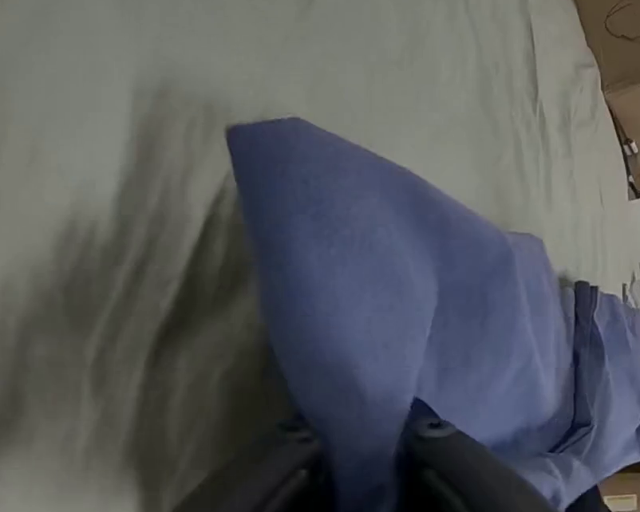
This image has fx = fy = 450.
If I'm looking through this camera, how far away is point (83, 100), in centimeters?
10.7cm.
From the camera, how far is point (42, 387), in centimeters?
9.2cm.
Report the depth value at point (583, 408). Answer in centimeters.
24.7cm.
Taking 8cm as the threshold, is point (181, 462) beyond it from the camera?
Yes.
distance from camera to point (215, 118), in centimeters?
13.5cm.
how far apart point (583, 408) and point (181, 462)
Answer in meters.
0.247m.
